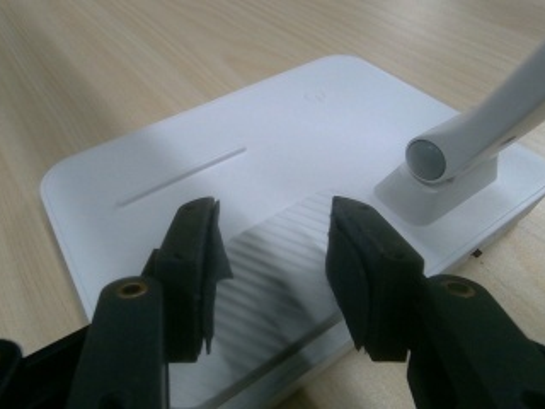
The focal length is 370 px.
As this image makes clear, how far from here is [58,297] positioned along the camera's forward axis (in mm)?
124

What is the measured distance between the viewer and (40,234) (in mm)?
140

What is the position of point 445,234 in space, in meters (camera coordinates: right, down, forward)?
(0.057, 0.010, 0.129)

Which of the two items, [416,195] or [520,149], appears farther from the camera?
[520,149]

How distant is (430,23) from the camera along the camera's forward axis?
0.263 m

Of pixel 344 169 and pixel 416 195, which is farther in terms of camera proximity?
pixel 344 169

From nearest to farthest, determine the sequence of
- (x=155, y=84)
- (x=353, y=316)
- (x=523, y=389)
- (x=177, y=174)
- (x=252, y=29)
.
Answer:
(x=523, y=389) → (x=353, y=316) → (x=177, y=174) → (x=155, y=84) → (x=252, y=29)

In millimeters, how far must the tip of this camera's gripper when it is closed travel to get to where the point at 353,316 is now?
40

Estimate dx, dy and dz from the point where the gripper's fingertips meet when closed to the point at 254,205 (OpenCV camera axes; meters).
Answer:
(-0.005, -0.006, 0.022)

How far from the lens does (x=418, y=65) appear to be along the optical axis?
0.228 m

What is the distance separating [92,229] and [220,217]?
0.151 feet

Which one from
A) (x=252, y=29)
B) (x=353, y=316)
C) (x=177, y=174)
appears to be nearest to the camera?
(x=353, y=316)

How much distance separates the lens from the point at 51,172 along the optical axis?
14.4cm

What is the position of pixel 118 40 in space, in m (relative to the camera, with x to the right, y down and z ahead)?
(-0.102, -0.109, 0.236)

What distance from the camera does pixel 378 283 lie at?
0.072 m

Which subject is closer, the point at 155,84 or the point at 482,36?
the point at 155,84

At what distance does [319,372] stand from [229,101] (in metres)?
0.124

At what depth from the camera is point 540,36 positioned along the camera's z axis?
10.04 inches

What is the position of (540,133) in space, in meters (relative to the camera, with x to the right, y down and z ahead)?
(0.130, -0.035, 0.192)

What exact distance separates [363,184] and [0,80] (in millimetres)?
213

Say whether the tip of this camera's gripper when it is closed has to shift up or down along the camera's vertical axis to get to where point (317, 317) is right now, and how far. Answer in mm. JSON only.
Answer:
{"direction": "down", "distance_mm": 25}

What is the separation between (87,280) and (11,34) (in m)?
0.220

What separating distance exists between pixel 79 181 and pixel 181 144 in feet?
0.144

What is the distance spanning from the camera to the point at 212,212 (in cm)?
9.1

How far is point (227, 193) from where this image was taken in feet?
0.454

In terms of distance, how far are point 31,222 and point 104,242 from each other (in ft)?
0.152

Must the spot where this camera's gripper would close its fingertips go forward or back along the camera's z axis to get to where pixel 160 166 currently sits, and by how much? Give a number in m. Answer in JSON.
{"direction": "forward", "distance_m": 0.034}
